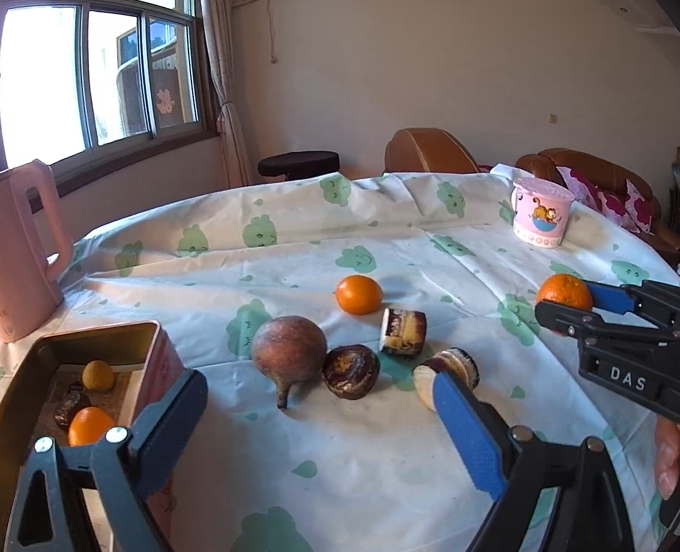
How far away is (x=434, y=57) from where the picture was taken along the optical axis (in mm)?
1832

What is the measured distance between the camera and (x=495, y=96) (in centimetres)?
193.0

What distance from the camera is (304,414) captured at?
0.553ft

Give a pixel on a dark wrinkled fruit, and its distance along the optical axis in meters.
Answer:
(351, 371), 0.169 meters

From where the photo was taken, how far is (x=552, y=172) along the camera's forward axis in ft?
6.01

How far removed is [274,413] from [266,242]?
0.812 ft

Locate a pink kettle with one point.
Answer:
(7, 259)

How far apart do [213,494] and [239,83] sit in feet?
8.78

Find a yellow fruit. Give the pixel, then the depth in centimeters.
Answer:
(98, 375), 15.8 centimeters

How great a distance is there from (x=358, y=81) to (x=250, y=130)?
3.265ft

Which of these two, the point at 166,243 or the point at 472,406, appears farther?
the point at 166,243

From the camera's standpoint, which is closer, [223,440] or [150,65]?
[223,440]

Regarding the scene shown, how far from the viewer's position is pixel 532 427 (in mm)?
144

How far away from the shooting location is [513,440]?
6.3 cm

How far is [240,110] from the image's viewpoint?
6.819 ft

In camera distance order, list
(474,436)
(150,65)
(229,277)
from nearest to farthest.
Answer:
1. (474,436)
2. (229,277)
3. (150,65)

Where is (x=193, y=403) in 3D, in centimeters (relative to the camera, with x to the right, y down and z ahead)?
(-5.2, 4.6, 8.9)

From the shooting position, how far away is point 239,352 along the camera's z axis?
0.21 meters

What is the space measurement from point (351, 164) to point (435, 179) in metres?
2.11

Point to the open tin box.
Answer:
(13,394)

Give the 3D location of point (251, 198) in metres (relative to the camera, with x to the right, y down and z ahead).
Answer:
(-0.120, -0.108, 0.386)

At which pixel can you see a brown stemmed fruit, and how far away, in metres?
(289,352), 0.166 metres
